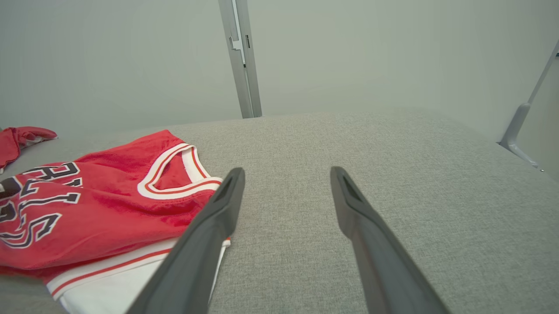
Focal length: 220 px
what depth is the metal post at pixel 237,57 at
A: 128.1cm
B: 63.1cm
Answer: B
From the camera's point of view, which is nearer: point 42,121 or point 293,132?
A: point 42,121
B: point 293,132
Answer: B
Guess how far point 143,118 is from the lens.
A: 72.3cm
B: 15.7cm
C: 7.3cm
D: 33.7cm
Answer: A
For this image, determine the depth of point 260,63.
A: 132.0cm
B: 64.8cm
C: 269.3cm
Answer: B
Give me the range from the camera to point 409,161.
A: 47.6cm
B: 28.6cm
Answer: B
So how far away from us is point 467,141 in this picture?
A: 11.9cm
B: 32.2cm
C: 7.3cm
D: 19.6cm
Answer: B
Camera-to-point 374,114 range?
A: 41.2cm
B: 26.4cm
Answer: A
